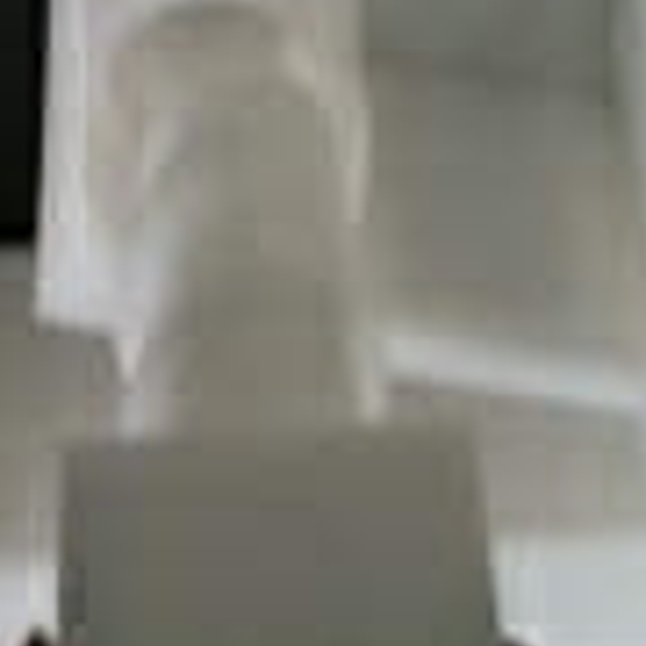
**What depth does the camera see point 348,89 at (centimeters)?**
9.9

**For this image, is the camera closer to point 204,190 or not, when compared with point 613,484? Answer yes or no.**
yes

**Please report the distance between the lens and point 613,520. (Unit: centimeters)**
15.3

